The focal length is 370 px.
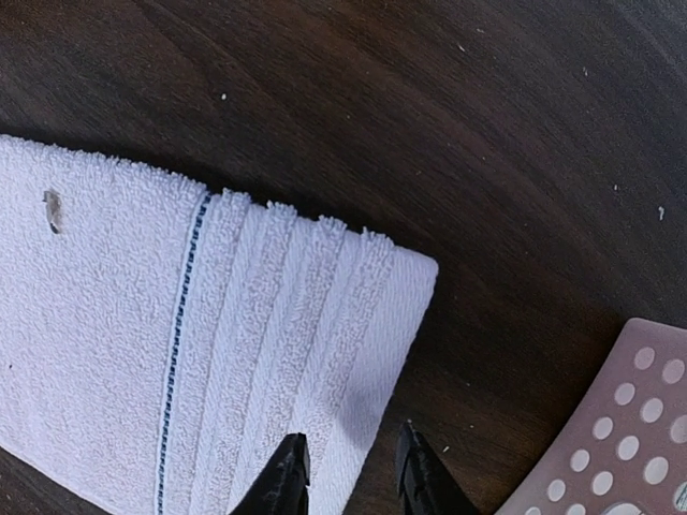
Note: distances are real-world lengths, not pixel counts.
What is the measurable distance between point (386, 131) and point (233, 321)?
3.05 inches

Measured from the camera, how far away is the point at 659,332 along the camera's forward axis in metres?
0.097

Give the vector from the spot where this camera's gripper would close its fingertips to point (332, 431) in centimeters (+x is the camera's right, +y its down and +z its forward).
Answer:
(-0.7, 0.7, 2.5)

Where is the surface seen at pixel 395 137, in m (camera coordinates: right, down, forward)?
(0.015, -0.037, 0.112)

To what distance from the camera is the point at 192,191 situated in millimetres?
105

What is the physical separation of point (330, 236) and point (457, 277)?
4.4 centimetres

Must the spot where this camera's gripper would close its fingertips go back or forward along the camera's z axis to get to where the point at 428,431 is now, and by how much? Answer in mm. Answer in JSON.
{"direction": "forward", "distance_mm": 29}

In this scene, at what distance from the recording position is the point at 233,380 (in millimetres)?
112

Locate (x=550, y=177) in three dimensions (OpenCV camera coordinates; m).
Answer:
(0.072, -0.028, 0.115)

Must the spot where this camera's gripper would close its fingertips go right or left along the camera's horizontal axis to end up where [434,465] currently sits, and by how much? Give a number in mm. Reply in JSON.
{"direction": "right", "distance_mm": 18}

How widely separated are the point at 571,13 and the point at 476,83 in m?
0.066

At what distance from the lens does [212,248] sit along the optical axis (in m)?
0.106

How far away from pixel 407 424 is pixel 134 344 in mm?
100

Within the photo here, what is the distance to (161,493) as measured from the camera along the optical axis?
11.8cm

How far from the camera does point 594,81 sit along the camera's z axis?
0.113m

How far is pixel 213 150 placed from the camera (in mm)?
109

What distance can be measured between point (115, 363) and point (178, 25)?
0.125 m

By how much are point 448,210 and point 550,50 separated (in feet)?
0.261

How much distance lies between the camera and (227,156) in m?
0.110

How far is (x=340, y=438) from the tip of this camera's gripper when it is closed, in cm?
2.8

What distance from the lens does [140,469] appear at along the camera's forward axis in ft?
0.384

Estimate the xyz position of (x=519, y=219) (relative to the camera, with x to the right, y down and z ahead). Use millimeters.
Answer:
(58, -12, 116)
